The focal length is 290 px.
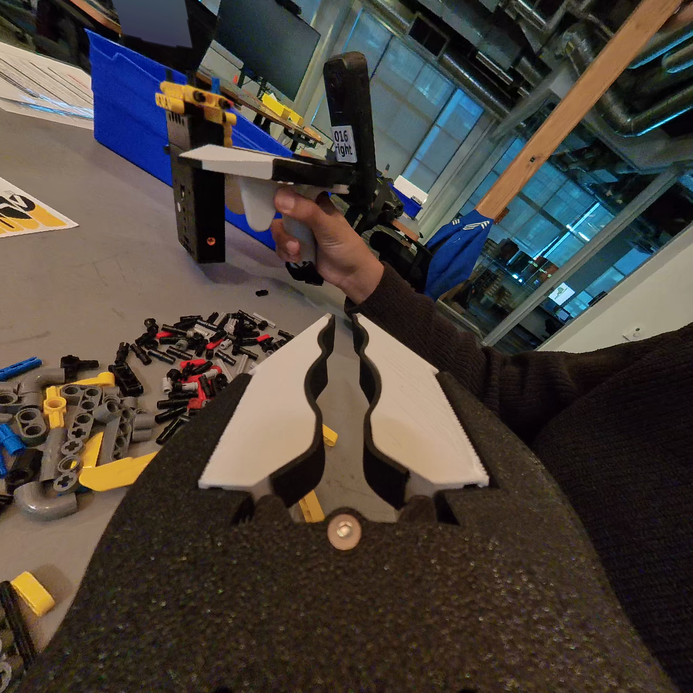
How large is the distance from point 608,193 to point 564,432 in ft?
20.60

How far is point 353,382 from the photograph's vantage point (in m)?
0.30

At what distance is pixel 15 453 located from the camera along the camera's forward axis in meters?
0.12

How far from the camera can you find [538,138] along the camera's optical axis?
2.18m

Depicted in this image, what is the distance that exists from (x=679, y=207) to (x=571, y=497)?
530.2 centimetres

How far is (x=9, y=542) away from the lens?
0.344ft

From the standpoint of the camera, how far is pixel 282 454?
69 millimetres

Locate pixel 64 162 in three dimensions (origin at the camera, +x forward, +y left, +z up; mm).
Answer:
(292, 284, 185)

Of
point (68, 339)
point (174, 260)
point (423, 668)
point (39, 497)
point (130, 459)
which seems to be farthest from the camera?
point (174, 260)

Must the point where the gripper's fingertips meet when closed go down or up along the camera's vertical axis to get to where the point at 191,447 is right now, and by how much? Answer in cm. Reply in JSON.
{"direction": "down", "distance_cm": 3.9}

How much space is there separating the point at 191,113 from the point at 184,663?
27.2 centimetres

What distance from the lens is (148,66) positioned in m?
0.39

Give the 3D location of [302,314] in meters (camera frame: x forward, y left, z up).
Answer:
(0.339, 0.051, 0.037)

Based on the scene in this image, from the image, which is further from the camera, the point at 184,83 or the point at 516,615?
the point at 184,83

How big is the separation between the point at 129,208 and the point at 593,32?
4.38 meters

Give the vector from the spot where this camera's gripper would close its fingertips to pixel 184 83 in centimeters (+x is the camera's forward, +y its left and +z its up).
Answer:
(23.0, 21.3, 33.1)

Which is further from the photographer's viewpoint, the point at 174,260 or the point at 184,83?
the point at 184,83

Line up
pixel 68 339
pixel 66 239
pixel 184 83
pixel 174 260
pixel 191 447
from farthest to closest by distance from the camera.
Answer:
pixel 184 83 → pixel 174 260 → pixel 66 239 → pixel 68 339 → pixel 191 447

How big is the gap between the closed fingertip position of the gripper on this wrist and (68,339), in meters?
0.16

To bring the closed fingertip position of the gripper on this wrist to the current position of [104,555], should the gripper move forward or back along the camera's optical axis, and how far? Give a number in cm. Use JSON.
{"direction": "back", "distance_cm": 10.1}

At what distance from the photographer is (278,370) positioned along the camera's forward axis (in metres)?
0.10

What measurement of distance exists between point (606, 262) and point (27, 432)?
5.62 m

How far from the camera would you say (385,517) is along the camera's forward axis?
0.20m

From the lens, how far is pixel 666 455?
207 millimetres

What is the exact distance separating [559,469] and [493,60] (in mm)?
5846

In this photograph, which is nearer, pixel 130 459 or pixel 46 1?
pixel 130 459

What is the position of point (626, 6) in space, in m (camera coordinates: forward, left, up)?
(2.500, -2.410, 2.922)
